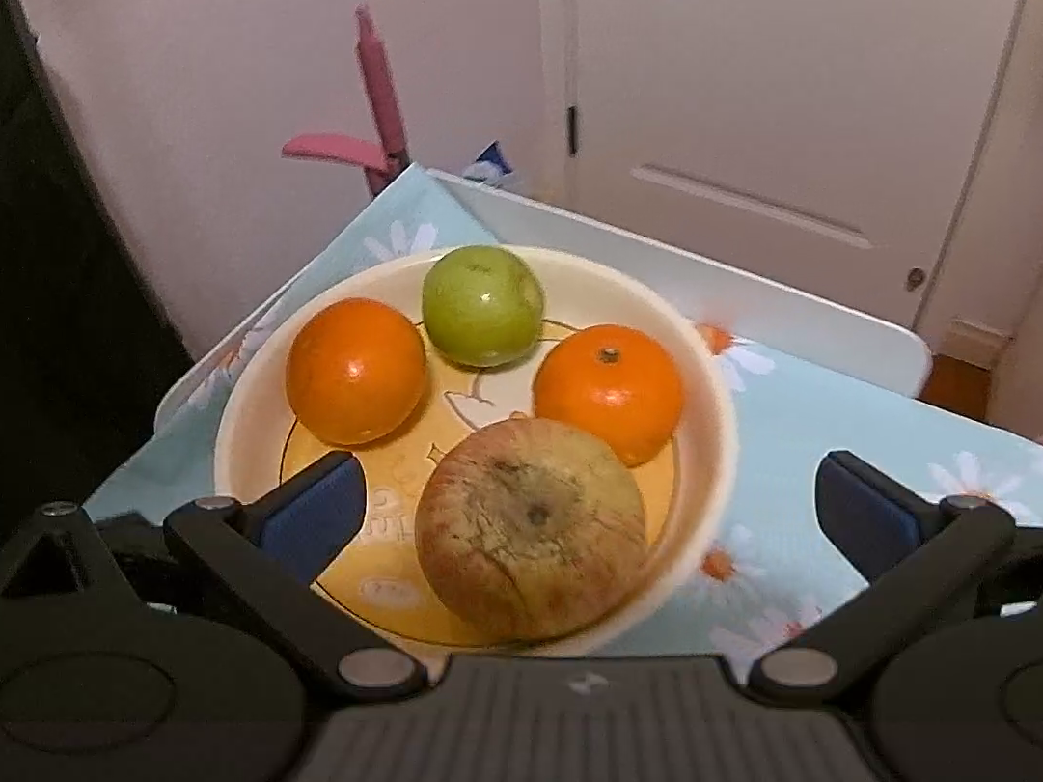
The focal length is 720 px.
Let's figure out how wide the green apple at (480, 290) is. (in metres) Close to 0.050 metres.
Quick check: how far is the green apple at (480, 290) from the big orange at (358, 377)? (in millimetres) They're about 61 millimetres apart.
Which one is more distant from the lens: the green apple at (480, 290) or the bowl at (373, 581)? That would be the green apple.
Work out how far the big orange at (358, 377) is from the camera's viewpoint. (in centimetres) Roughly 26.0 centimetres from the viewpoint.
